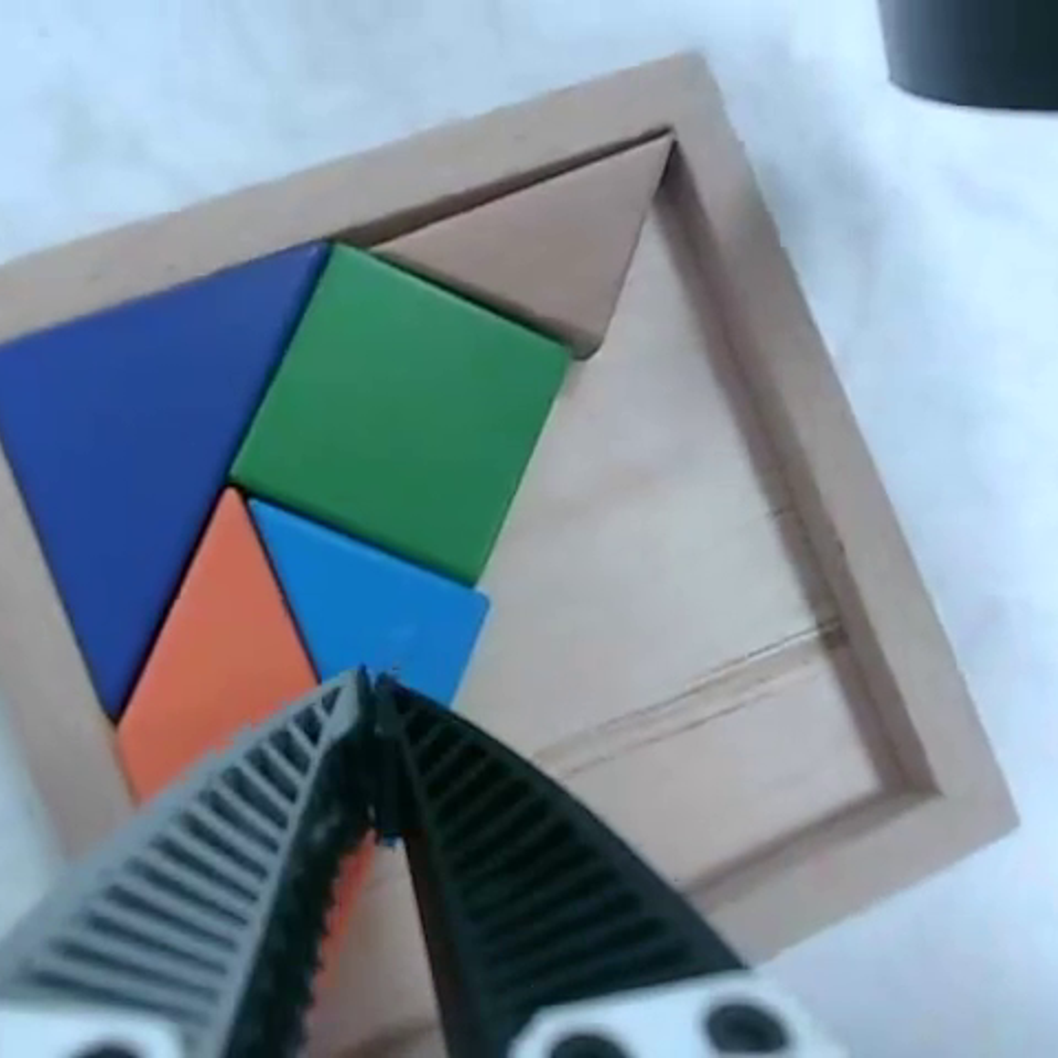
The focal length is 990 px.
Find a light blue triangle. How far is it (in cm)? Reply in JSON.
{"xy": [371, 600], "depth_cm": 13.5}
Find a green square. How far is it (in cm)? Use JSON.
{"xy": [406, 408], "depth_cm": 13.8}
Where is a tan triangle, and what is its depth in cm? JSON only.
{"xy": [541, 232], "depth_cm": 14.4}
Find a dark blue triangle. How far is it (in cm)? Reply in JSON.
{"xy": [133, 452], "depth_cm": 13.2}
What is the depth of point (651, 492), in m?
0.15
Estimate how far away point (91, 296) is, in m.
0.14
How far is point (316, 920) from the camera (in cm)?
9.9
